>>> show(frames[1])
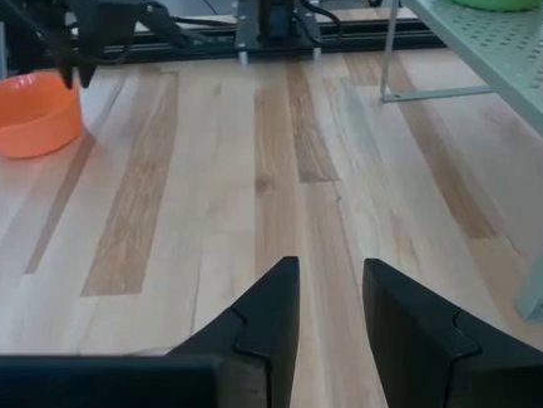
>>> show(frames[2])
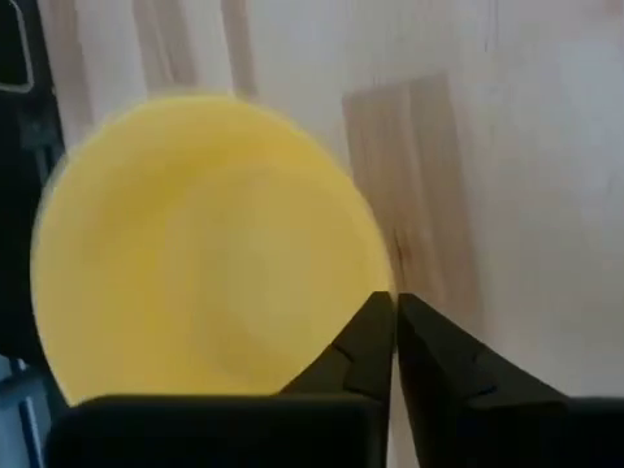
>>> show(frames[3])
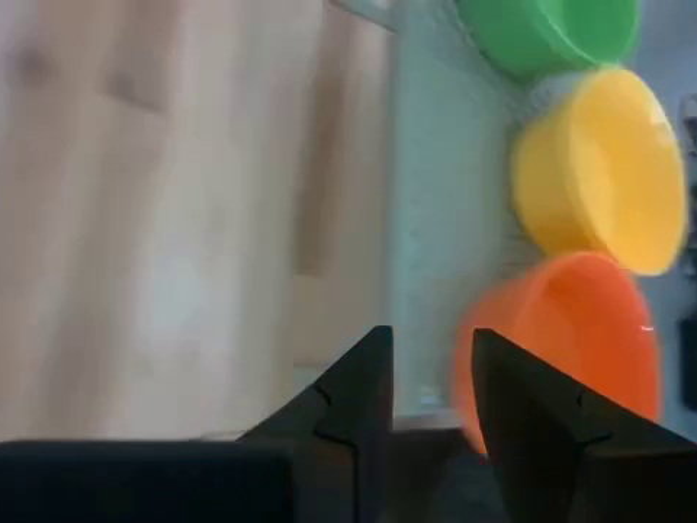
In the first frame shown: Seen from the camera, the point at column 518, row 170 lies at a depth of 38.9 cm.
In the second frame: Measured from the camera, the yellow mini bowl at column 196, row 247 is 16.2 cm away.
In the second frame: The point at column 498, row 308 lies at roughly 13.2 cm from the camera.
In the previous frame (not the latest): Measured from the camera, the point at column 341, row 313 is 14.8 cm away.
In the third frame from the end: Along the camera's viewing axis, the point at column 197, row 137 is 46.1 cm out.
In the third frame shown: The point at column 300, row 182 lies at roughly 35.1 cm from the camera.
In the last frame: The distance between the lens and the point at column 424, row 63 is 24.1 cm.
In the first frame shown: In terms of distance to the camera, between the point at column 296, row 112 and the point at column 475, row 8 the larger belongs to the point at column 296, row 112.
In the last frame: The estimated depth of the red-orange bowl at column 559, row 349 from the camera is 26.3 cm.
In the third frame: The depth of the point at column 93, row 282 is 27.8 cm.
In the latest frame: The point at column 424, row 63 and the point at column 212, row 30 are 16.7 cm apart.
